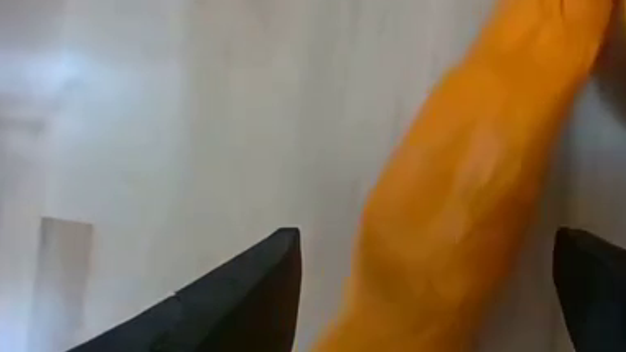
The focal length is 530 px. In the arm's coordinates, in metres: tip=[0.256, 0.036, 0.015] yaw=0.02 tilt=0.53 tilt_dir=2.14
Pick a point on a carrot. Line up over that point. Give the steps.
Carrot: at (467, 208)
Where the gripper would land: (430, 249)
Error right in the image ≈ 0.008 m
Error up in the image ≈ 0.009 m
Image right, in the arm's axes = (cos(yaw), sin(yaw)) = (cos(0.02), sin(0.02)) = (1.000, 0.020)
Image up, in the arm's axes = (-sin(yaw), cos(yaw)) = (-0.020, 1.000)
Move = error right × image right + error up × image up = 0.008 × (1.000, 0.020) + 0.009 × (-0.020, 1.000) = (0.008, 0.009) m
Target = tip + move = (0.256, 0.036) + (0.008, 0.009) = (0.264, 0.045) m
Distance to move = √(0.008² + 0.009²) = 0.012 m
Already lined up (within 0.02 m)? 0.012 < 0.02, so yes
